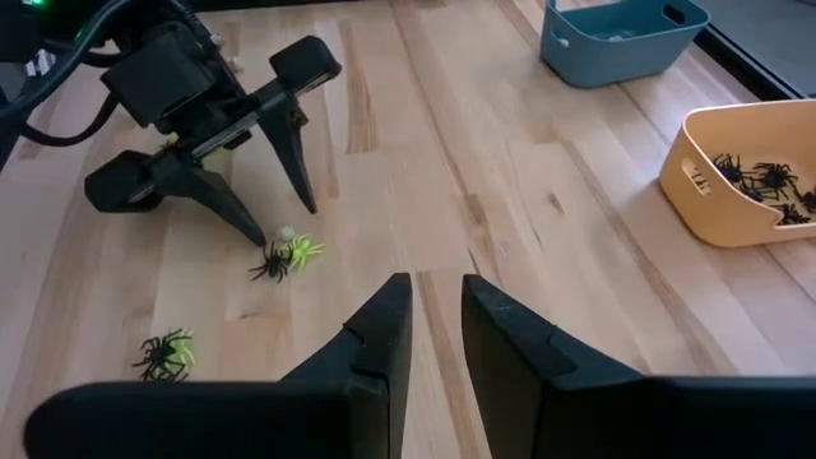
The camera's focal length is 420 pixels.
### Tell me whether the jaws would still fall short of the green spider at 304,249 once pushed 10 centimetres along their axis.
yes

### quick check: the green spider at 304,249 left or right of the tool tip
left

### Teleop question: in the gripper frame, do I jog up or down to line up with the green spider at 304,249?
down

